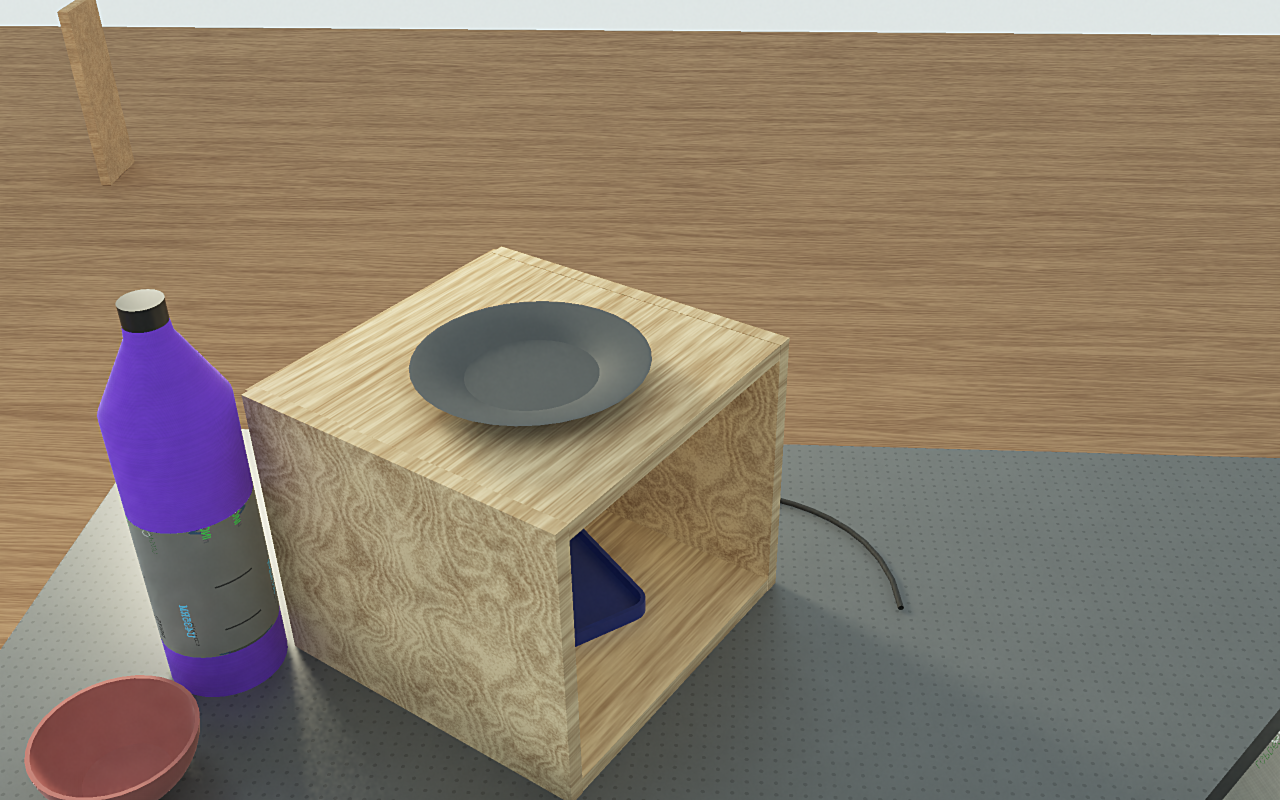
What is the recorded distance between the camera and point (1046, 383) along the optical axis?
296.3cm

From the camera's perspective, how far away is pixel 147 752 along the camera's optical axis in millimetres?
911

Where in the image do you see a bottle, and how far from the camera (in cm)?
[190,505], 86.9 cm

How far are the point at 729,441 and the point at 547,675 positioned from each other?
264 mm

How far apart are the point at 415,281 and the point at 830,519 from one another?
246.6 centimetres

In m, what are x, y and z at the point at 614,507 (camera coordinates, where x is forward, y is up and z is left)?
(1.117, -0.093, 0.022)

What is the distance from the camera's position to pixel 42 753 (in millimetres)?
874

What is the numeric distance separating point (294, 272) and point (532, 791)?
9.214ft

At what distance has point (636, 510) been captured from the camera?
110.2cm

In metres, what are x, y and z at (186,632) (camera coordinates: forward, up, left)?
(0.927, -0.167, 0.325)

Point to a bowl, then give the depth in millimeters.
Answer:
[115,741], 915 millimeters

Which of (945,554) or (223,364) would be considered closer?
(945,554)

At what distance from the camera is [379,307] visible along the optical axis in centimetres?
331.3

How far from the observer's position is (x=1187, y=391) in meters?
2.926

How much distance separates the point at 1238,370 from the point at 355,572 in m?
2.640

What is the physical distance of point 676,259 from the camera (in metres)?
3.521

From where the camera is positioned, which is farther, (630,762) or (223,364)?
(223,364)

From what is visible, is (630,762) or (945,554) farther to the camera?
(945,554)

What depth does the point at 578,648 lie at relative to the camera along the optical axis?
3.219 ft
